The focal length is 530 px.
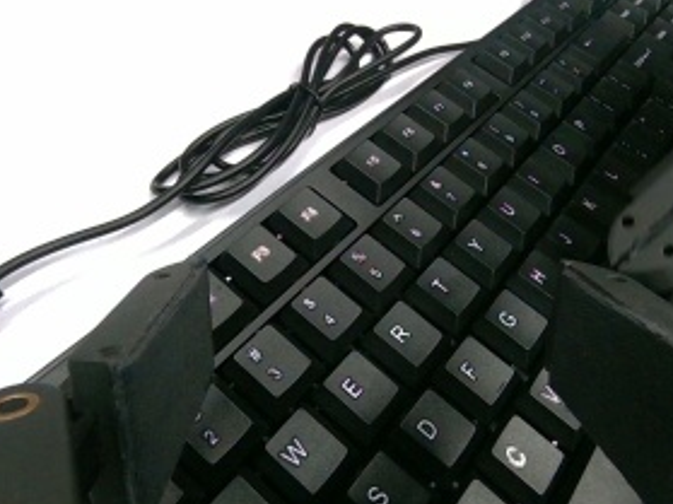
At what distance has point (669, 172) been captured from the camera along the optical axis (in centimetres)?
13.8

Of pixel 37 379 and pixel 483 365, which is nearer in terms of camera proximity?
pixel 37 379

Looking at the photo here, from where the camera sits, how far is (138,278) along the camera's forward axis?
5.94 inches

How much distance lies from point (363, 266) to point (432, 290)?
0.020 meters

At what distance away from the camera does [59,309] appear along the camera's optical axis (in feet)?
0.465

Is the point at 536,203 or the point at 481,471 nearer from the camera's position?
the point at 481,471

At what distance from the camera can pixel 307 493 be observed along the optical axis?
0.348ft

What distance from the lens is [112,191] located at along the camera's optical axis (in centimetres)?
16.7

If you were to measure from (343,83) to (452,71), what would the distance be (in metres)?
0.042

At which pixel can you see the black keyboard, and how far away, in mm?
[452,201], 157 mm

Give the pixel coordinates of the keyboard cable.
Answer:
(293, 104)

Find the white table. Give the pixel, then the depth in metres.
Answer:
(44, 71), 0.192 metres

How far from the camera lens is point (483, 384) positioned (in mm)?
126

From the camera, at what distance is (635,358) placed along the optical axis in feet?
0.233

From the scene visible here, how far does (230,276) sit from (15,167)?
0.088 metres

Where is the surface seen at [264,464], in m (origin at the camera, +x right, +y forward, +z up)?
(-0.015, 0.109, -0.045)

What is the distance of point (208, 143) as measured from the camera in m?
0.180

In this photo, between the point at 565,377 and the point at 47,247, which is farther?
the point at 47,247

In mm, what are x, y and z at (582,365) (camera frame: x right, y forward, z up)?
(39, 83, -18)

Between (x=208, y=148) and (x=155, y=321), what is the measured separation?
0.116 metres
